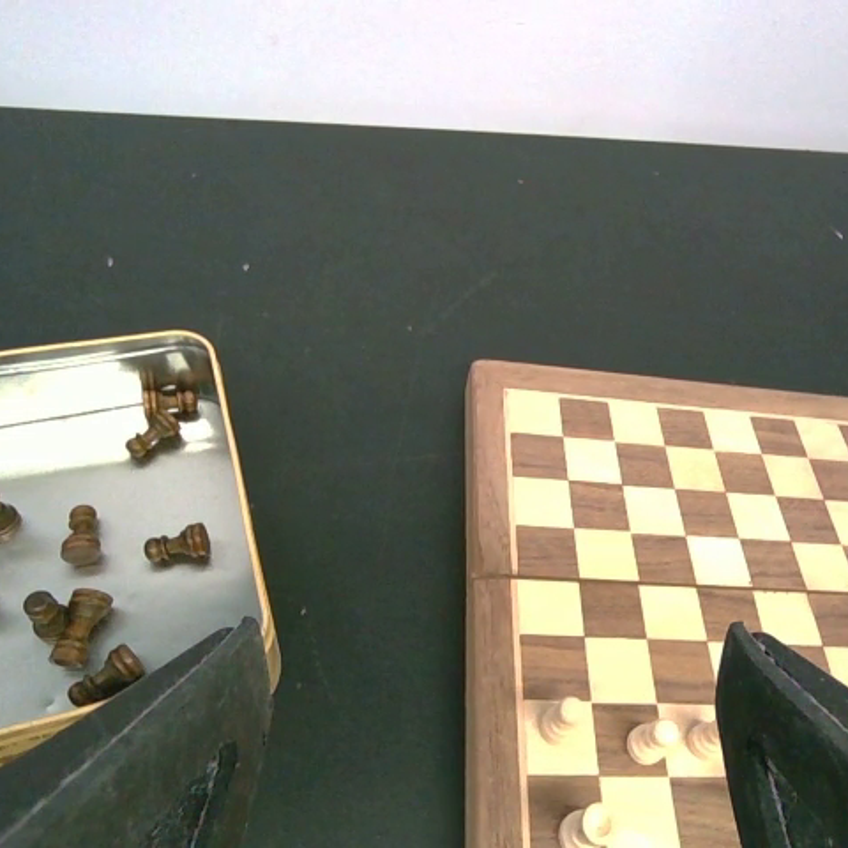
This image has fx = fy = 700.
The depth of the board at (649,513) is 36.9 centimetres.
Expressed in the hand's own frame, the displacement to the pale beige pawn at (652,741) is 6.2 centimetres right, 16.0 centimetres down and 12.3 centimetres forward.
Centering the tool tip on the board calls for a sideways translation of 7.9 centimetres right.
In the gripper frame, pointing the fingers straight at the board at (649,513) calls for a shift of 7.9 centimetres right and 12.9 centimetres down.
